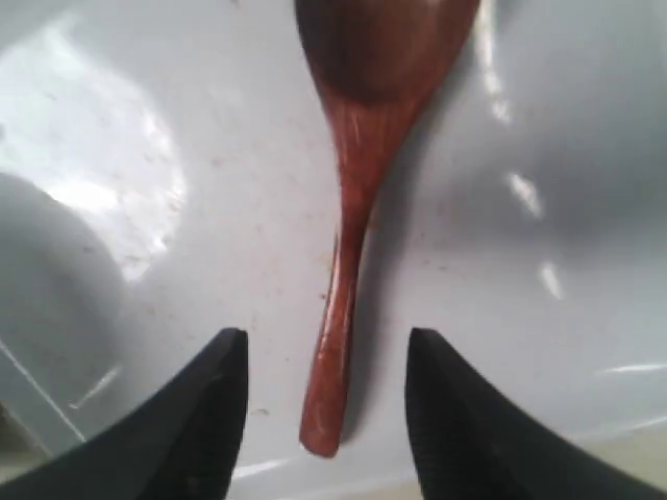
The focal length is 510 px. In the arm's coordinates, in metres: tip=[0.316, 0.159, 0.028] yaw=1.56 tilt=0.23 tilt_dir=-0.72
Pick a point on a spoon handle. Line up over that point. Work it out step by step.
Spoon handle: pixel (325, 401)
Going straight down, the gripper lands at: (347, 278)
Error right in the picture ≈ -0.004 m
Error up in the picture ≈ -0.049 m
Picture right, in the arm's axes = (cos(yaw), sin(yaw)) = (cos(1.56), sin(1.56)) = (0.011, 1.000)
Picture up, in the arm's axes = (-sin(yaw), cos(yaw)) = (-1.000, 0.011)
Move = error right * picture right + error up * picture up = -0.004 * (0.011, 1.000) + (-0.049) * (-1.000, 0.011) = (0.049, -0.005) m
Target = tip + move = (0.316, 0.159) + (0.049, -0.005) = (0.365, 0.154) m
Length of the move = sqrt(0.049^2 + (-0.005)^2) = 0.049 m
Lined up to begin with (within 0.02 m)? 0.049 >= 0.02, so no
